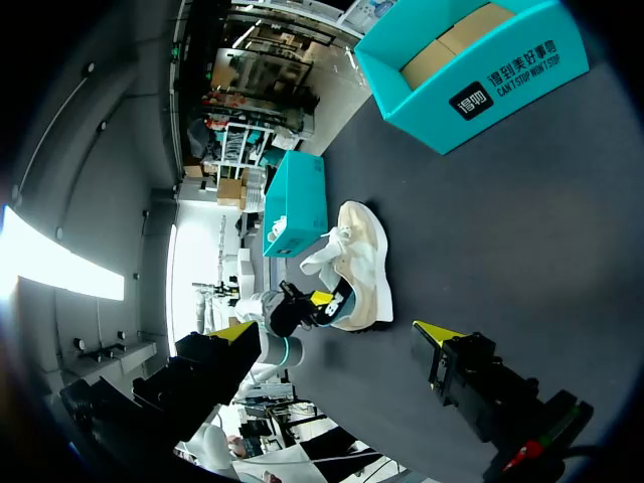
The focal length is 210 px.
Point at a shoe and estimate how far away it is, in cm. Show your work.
Position in the image: (354, 254)
Opposite edges: (332, 230), (382, 321)
Size in pixels = √((382 − 332)² + (321 − 230)²) = 104 px
Actual size ≈ 20.7 cm
Depth = focal length × actual size ÷ size in pixels = 210 × 20.7 ÷ 104 = 41.8 cm
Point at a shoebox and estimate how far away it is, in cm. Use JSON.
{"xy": [296, 195], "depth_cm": 63.5}
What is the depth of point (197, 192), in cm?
434.7
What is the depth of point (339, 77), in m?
2.469
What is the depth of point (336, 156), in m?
0.650
